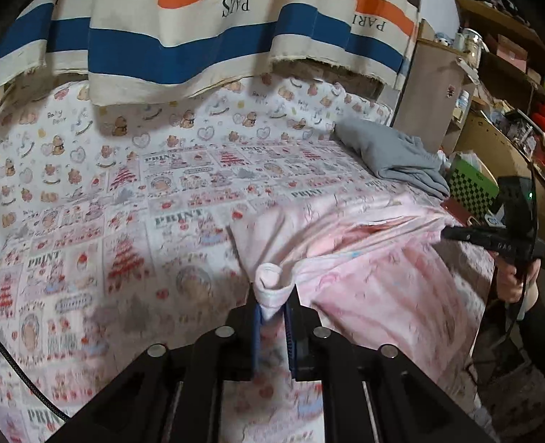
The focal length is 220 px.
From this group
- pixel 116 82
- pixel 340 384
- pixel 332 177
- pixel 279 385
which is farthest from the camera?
pixel 332 177

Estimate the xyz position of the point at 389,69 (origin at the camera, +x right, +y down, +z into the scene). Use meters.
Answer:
(0.320, -0.421, 0.437)

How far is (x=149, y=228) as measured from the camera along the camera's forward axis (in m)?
0.20

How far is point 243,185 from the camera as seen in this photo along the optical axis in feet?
0.94

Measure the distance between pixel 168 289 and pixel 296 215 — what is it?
125mm

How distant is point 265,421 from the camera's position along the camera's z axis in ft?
0.30

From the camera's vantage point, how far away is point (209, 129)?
0.40 m

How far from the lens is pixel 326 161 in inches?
16.77

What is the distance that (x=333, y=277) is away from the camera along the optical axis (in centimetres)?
15.9

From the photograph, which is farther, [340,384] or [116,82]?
[116,82]

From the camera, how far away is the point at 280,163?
36.6 cm

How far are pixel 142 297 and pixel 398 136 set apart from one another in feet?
2.17

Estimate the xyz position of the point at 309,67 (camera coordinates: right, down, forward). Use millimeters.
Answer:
(106, -443, 515)

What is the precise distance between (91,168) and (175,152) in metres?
0.17

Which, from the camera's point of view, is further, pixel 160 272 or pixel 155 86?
pixel 155 86

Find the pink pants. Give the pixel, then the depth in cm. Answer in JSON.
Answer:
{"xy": [372, 265], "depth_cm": 17.1}

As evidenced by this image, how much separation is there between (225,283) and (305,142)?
16.64 inches

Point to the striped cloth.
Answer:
(207, 39)

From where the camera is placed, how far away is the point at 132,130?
30.6cm

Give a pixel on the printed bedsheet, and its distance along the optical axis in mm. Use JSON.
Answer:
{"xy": [134, 193], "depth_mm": 235}
